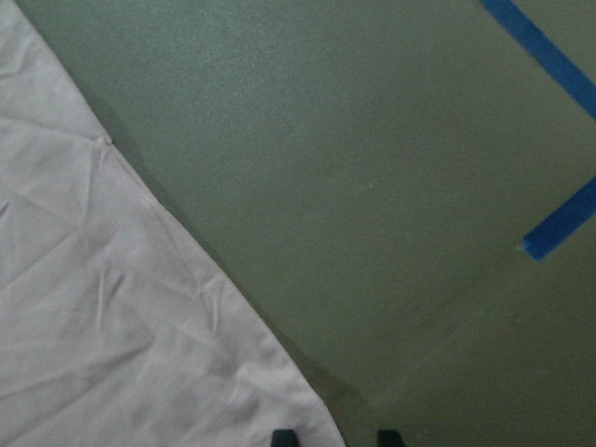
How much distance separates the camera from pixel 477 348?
155mm

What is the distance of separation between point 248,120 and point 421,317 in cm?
10.1

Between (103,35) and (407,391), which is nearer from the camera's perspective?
(407,391)

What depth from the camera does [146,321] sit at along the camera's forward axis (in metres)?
0.164

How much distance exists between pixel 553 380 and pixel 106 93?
0.204 m

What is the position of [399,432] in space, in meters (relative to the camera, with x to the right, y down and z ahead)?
(0.036, 0.075, 0.153)

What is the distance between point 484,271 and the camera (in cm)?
15.9

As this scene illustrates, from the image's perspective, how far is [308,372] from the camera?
0.517 ft

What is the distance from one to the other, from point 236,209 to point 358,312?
0.201 ft

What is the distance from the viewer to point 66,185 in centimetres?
17.3

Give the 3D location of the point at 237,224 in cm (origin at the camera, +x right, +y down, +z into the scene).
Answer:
(-2.4, 0.1, 16.7)

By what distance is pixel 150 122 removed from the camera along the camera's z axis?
17.5 centimetres

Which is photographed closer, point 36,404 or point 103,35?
point 36,404

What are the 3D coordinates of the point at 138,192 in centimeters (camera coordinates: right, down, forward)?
(-6.4, -1.2, 17.1)

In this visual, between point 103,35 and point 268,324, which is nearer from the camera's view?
point 268,324

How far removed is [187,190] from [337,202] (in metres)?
0.059

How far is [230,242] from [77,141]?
0.250ft

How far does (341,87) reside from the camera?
0.566ft

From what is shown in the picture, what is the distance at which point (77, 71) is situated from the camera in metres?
0.181

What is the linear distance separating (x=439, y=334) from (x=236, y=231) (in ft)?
0.278

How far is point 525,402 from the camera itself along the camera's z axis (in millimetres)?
152
